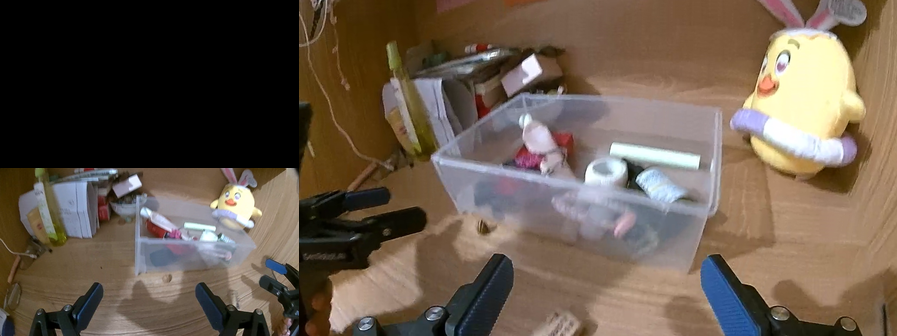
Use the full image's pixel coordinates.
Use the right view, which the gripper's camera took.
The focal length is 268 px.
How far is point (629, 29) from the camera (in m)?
0.349
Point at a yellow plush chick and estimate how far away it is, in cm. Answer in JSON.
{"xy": [805, 103], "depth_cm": 20.1}
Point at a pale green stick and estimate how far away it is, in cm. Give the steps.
Pixel: (653, 156)
Edges: (610, 149), (700, 162)
Span in pixels = √((700 − 610)² + (162 − 149)²) = 91 px
Actual span ≈ 10.9 cm
Depth = focal length × actual span / span in pixels = 268 × 10.9 / 91 = 32.1 cm
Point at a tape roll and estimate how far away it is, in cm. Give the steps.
Pixel: (605, 171)
Edges: (587, 169), (628, 174)
Span in pixels = √((628 − 587)² + (174 − 169)²) = 41 px
Actual span ≈ 3.8 cm
Depth = focal length × actual span / span in pixels = 268 × 3.8 / 41 = 24.8 cm
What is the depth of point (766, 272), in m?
0.184
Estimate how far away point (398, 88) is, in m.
0.308
